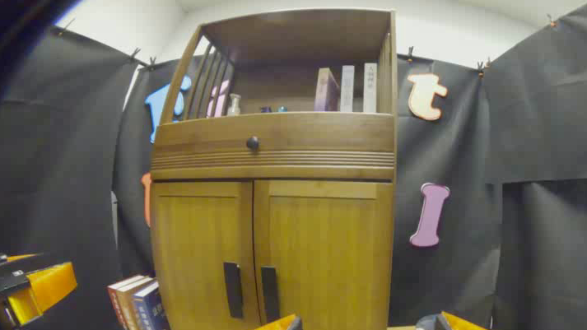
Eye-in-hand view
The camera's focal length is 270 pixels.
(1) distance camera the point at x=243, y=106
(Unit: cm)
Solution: Around 98.8 cm.
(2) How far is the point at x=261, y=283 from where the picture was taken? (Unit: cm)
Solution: Around 49.8 cm.
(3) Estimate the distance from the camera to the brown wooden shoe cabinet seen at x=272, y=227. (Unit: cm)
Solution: Around 51.0 cm.
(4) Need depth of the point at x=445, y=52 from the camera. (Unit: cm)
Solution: Around 113.7 cm.
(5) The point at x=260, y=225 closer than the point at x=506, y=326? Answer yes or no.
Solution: Yes.
